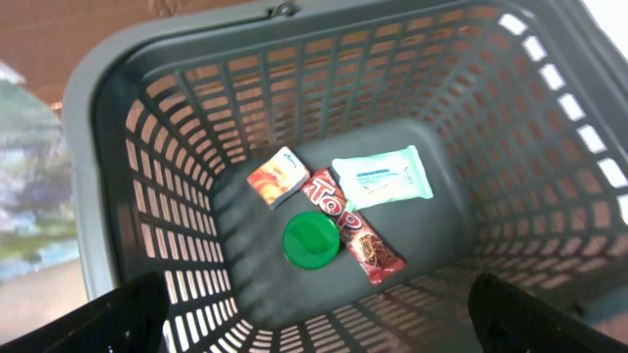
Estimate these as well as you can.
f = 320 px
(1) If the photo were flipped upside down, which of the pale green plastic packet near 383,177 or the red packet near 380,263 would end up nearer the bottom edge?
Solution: the pale green plastic packet
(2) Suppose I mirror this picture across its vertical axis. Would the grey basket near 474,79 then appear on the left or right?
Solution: left
